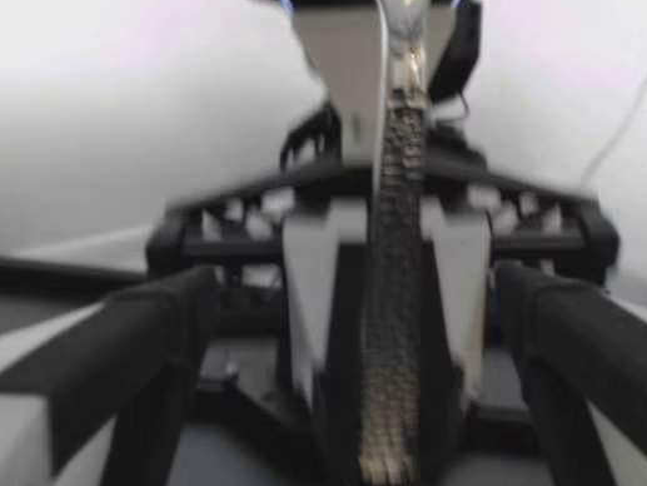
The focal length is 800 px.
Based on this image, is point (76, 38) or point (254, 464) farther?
point (76, 38)

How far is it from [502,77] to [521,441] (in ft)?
1.500

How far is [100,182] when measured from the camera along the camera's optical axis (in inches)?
35.68

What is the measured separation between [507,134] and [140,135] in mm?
413

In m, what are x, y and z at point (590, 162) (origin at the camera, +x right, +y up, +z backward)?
(0.298, 0.091, -0.881)

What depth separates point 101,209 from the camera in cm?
92.0

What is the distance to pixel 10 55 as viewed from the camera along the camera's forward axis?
839 mm

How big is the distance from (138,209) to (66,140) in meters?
0.109

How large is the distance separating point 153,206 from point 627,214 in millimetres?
541

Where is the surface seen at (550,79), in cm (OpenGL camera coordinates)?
(24.8, 18.0, -86.6)

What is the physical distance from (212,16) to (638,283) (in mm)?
546

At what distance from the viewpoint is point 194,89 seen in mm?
888

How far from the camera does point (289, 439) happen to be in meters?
0.569

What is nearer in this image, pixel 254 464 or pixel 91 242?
pixel 254 464

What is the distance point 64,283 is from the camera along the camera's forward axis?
30.08 inches

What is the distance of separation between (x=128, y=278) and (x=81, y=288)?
43mm

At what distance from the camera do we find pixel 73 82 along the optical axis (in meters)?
0.861

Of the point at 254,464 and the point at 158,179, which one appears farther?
the point at 158,179

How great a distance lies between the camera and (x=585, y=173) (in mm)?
888

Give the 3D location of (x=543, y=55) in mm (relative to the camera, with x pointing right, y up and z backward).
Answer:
(240, 205, -860)

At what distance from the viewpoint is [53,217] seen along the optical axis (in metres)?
0.912
